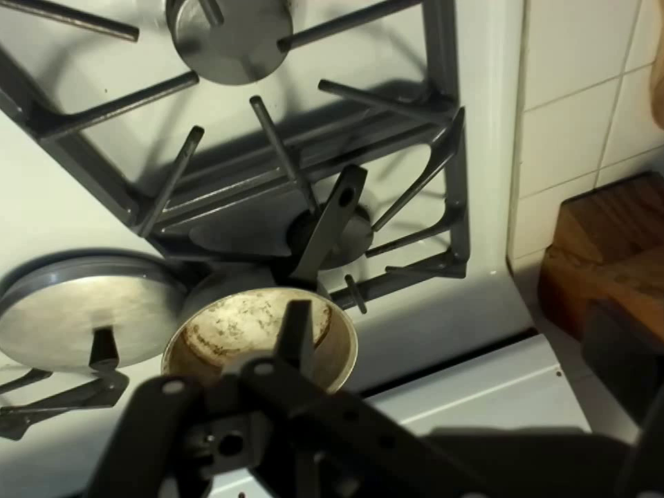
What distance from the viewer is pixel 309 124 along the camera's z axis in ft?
1.27

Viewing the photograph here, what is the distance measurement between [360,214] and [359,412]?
38.8 cm

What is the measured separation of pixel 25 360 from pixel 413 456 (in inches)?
18.09

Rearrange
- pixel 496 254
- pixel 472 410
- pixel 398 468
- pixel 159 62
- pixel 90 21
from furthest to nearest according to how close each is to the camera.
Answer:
pixel 496 254 → pixel 472 410 → pixel 159 62 → pixel 90 21 → pixel 398 468

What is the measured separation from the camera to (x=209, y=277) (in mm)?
435

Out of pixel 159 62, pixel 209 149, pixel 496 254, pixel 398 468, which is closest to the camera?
pixel 398 468

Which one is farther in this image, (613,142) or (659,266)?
(613,142)

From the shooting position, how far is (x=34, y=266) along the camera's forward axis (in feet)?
1.33

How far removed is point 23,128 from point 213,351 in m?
0.26

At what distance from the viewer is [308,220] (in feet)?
1.46

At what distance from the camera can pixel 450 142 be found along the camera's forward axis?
380 millimetres

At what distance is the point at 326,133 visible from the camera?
376mm

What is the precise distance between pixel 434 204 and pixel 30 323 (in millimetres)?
358

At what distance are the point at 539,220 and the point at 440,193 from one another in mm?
122

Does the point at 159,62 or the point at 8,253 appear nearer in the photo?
the point at 159,62

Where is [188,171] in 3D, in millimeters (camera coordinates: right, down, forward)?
(-109, -59, 394)

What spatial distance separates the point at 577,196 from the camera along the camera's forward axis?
495mm

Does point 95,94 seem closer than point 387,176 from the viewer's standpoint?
Yes

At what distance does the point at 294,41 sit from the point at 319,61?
1.59 inches

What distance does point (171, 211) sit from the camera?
382 mm

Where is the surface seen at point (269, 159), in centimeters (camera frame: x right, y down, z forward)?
(-4.5, -6.5, 37.3)

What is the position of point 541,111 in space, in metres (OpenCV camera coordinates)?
(0.165, -0.109, 0.394)

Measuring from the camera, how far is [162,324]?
1.528 feet
